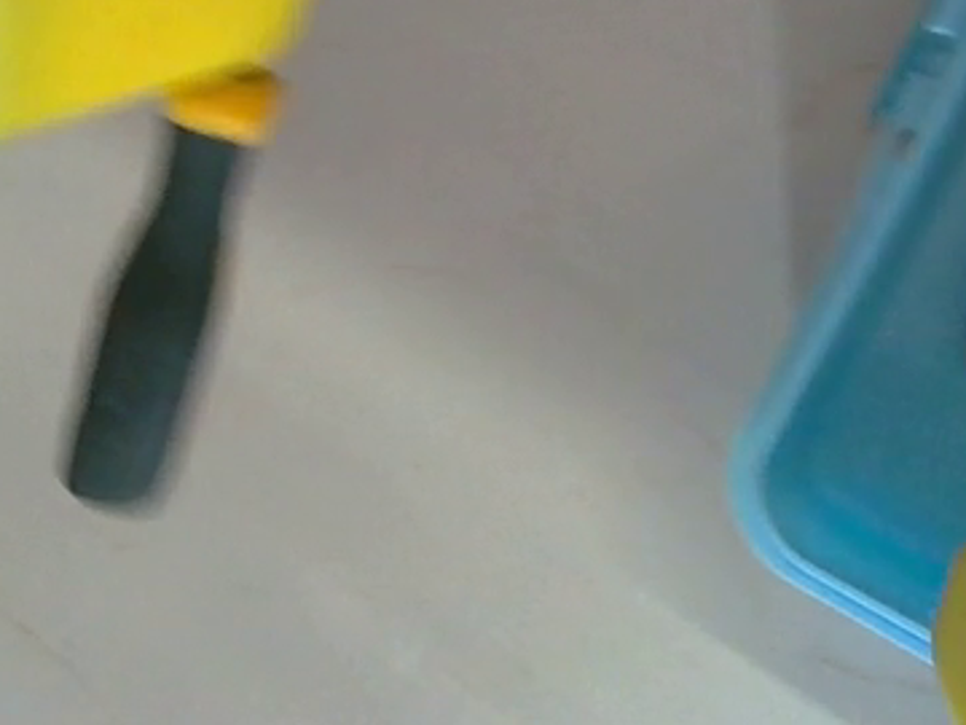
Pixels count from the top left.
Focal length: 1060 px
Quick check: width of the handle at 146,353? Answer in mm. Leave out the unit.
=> 11
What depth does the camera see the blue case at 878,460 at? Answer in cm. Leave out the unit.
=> 27.7
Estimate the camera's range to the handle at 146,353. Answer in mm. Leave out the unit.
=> 120
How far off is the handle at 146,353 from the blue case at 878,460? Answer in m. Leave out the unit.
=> 0.226
